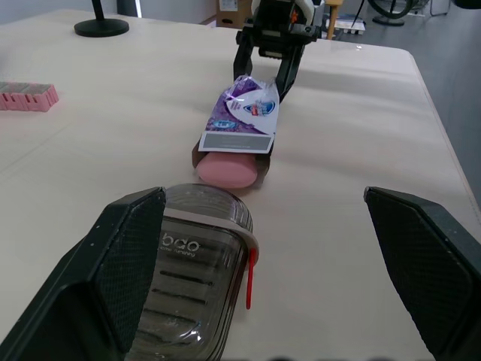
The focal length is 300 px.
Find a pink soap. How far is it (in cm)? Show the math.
Pixel: (231, 171)
Opposite edges: (197, 169), (256, 172)
Apparent span = √((256 - 197)² + (172 - 169)²) = 59 px
Real span ≈ 4.9 cm
Depth = focal length · real span / apparent span = 300 · 4.9 / 59 = 24.9 cm
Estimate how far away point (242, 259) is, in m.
0.169
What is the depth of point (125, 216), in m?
0.071
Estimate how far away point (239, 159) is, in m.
0.245
